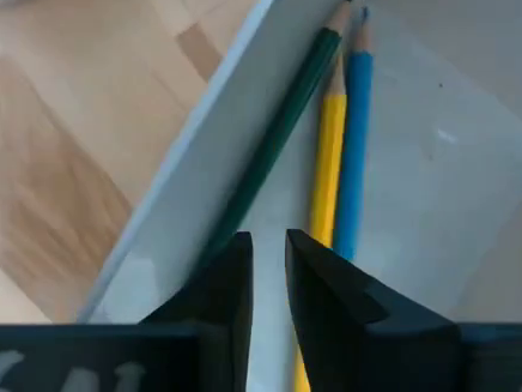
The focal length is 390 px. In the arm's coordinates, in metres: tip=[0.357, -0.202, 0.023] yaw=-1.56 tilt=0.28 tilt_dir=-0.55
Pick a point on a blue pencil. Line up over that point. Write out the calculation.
Blue pencil: pixel (362, 60)
Going straight down, the gripper lands at: (248, 226)
Gap right in the picture ≈ 0.038 m
Gap up in the picture ≈ 0.057 m
Picture right, in the arm's axes = (cos(yaw), sin(yaw)) = (cos(-1.56), sin(-1.56)) = (0.011, -1.000)
Picture up, in the arm's axes = (-sin(yaw), cos(yaw)) = (1.000, 0.011)
Move = gap right × picture right + gap up × picture up = 0.038 × (0.011, -1.000) + 0.057 × (1.000, 0.011) = (0.057, -0.037) m
Goal = tip + move = (0.357, -0.202) + (0.057, -0.037) = (0.414, -0.239) m
Distance to move = √(0.057² + (-0.037)²) = 0.068 m
Already lined up (within 0.02 m)? 0.068 ≥ 0.02, so no
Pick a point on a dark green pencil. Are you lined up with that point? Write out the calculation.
Dark green pencil: pixel (316, 62)
Going straight down, the gripper lands at: (248, 226)
Gap right in the picture ≈ 0.022 m
Gap up in the picture ≈ 0.056 m
Picture right, in the arm's axes = (cos(yaw), sin(yaw)) = (cos(-1.56), sin(-1.56)) = (0.011, -1.000)
Picture up, in the arm's axes = (-sin(yaw), cos(yaw)) = (1.000, 0.011)
Move = gap right × picture right + gap up × picture up = 0.022 × (0.011, -1.000) + 0.056 × (1.000, 0.011) = (0.056, -0.021) m
Goal = tip + move = (0.357, -0.202) + (0.056, -0.021) = (0.413, -0.223) m
Distance to move = √(0.056² + (-0.021)²) = 0.060 m
Lined up (within 0.02 m)? 0.060 ≥ 0.02, so no
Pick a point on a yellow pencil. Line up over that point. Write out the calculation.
Yellow pencil: pixel (335, 100)
Going straight down, the gripper lands at: (248, 226)
Gap right in the picture ≈ 0.028 m
Gap up in the picture ≈ 0.044 m
Picture right, in the arm's axes = (cos(yaw), sin(yaw)) = (cos(-1.56), sin(-1.56)) = (0.011, -1.000)
Picture up, in the arm's axes = (-sin(yaw), cos(yaw)) = (1.000, 0.011)
Move = gap right × picture right + gap up × picture up = 0.028 × (0.011, -1.000) + 0.044 × (1.000, 0.011) = (0.044, -0.028) m
Goal = tip + move = (0.357, -0.202) + (0.044, -0.028) = (0.401, -0.230) m
Distance to move = √(0.044² + (-0.028)²) = 0.052 m
Already lined up (within 0.02 m)? 0.052 ≥ 0.02, so no
